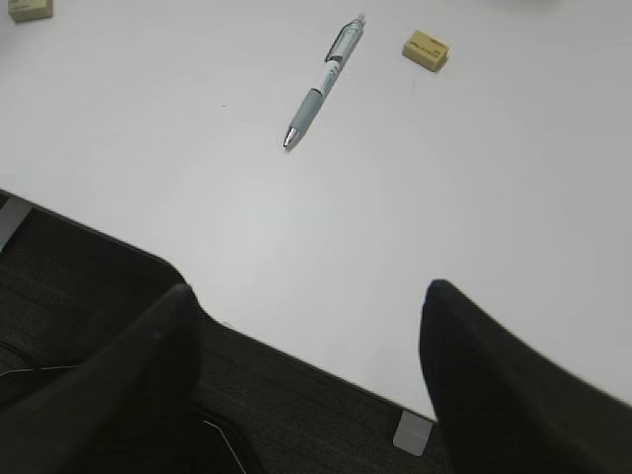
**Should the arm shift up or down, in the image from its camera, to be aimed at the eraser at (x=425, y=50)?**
Up

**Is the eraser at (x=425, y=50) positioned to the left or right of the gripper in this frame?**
Right

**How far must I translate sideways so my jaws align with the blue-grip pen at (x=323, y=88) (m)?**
0.014 metres right

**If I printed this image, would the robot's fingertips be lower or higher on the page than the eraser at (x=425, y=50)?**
Lower

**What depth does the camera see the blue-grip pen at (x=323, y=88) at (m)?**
Approximately 0.383 metres

